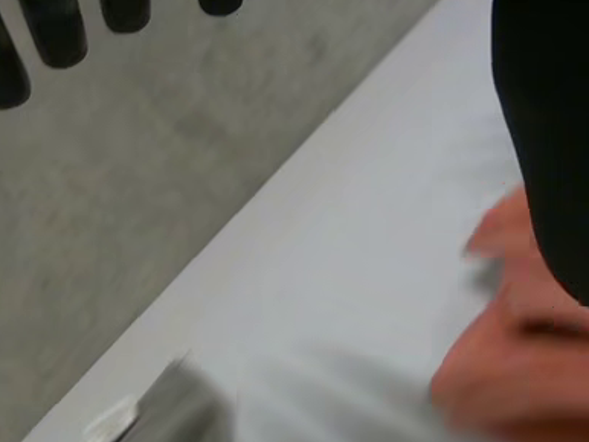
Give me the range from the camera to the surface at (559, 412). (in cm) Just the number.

21.1

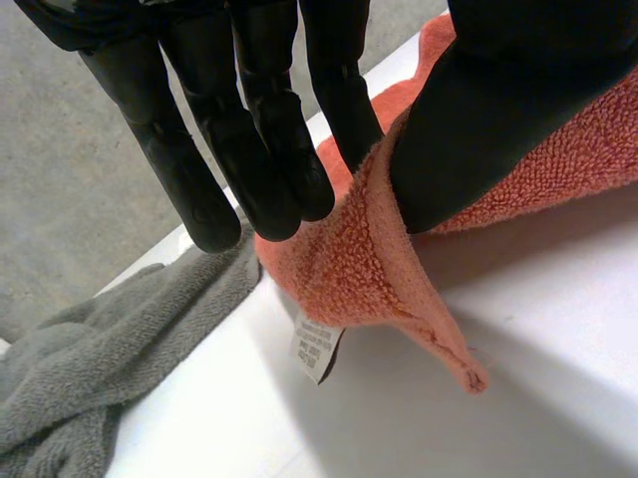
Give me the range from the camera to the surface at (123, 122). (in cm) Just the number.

57.6

